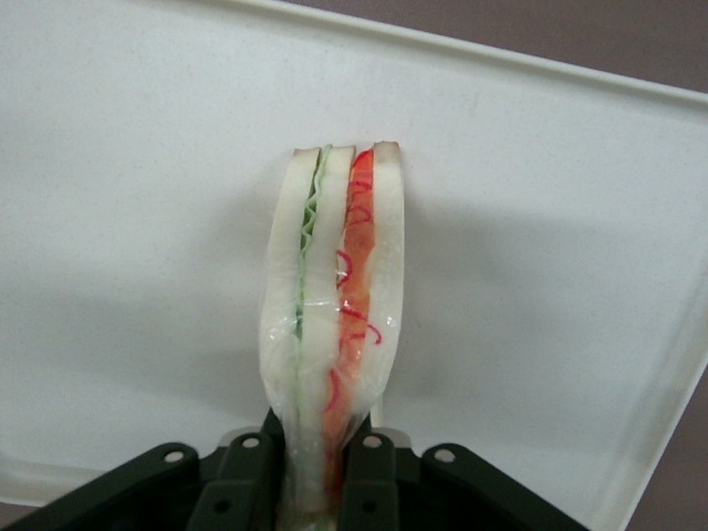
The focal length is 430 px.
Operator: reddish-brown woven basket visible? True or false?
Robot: false
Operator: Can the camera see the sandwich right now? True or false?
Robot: true
